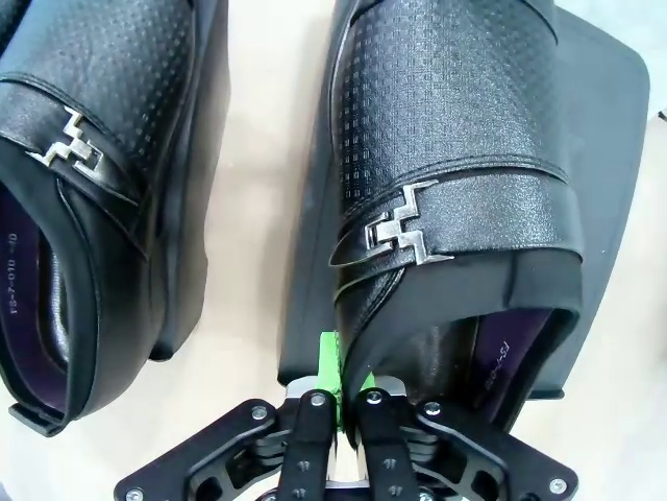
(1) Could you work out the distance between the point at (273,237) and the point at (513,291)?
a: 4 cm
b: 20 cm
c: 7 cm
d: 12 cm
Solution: b: 20 cm
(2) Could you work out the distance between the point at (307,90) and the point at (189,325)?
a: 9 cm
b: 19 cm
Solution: b: 19 cm
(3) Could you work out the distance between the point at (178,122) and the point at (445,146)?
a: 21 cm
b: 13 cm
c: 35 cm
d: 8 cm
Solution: b: 13 cm
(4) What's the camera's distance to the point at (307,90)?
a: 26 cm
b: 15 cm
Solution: a: 26 cm
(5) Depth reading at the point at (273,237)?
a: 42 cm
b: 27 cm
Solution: b: 27 cm
